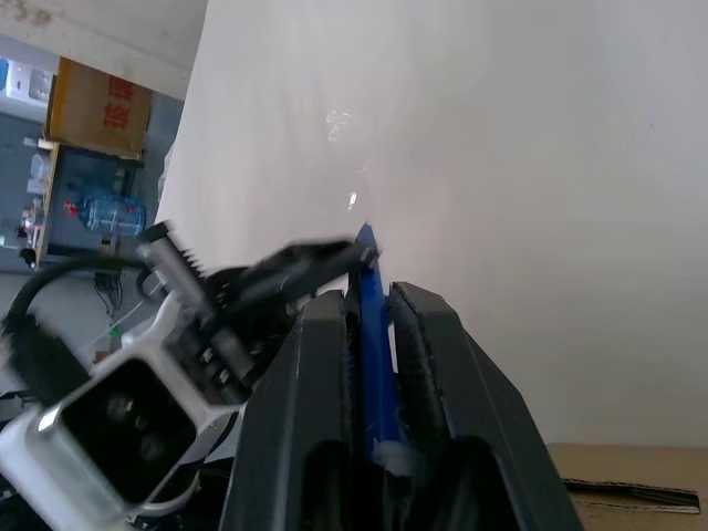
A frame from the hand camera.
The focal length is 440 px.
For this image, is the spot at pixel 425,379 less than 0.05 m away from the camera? No
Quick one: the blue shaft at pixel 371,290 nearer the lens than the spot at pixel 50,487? Yes
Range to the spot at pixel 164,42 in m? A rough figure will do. About 0.90 m
